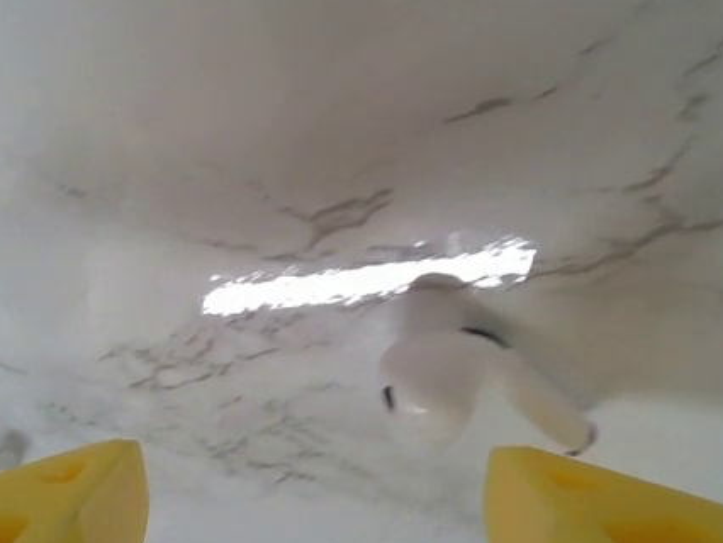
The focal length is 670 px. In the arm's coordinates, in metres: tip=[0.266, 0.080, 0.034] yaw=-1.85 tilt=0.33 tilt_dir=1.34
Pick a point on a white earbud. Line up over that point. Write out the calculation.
White earbud: at (448, 374)
Where the gripper would land: (363, 366)
Error right in the picture ~ 0.014 m
Error up in the picture ~ 0.008 m
Picture right, in the arm's axes = (cos(yaw), sin(yaw)) = (cos(-1.85), sin(-1.85)) = (-0.276, -0.961)
Picture up, in the arm's axes = (-sin(yaw), cos(yaw)) = (0.961, -0.276)
Move = error right * picture right + error up * picture up = 0.014 * (-0.276, -0.961) + 0.008 * (0.961, -0.276) = (0.004, -0.016) m
New position = tip + move = (0.266, 0.080) + (0.004, -0.016) = (0.270, 0.064) m
Length of the move = sqrt(0.004**2 + (-0.016)**2) = 0.016 m
Lined up already (within 0.02 m)? 0.016 < 0.02, so yes
